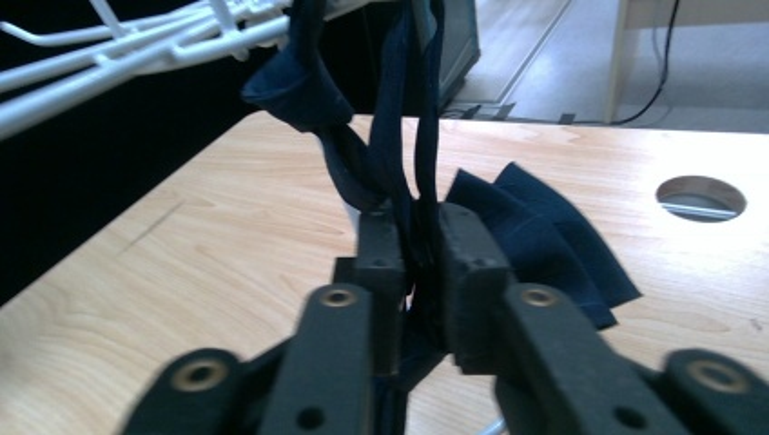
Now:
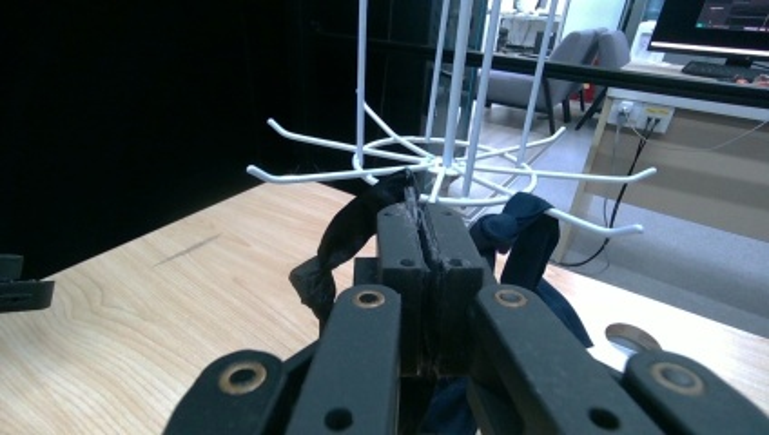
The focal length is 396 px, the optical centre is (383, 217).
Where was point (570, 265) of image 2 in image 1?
[622, 122]
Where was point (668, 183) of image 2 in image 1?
out of view
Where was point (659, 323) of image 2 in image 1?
[737, 162]
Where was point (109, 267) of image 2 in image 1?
[74, 269]
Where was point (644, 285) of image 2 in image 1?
[720, 119]
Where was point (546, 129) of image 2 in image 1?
out of view
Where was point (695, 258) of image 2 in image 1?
out of view
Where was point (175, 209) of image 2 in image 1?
hidden
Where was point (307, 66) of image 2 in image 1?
out of view
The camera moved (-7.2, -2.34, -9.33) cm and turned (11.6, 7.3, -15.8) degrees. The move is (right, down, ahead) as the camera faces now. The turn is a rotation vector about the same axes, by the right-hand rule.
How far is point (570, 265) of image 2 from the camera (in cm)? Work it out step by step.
In image 1: (622, 122)
Lens distortion: small
With the camera's turn undone = (622, 122) rotated by (-11.6, -7.3, 15.8) degrees = (561, 263)
Parallax in x = 561 − 570 = -9 px, too small to triangulate
Depth by eye ≈ 157.5 cm
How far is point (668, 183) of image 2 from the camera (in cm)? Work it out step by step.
In image 1: out of view, so can't triangulate
Depth by eye ≈ 126.7 cm
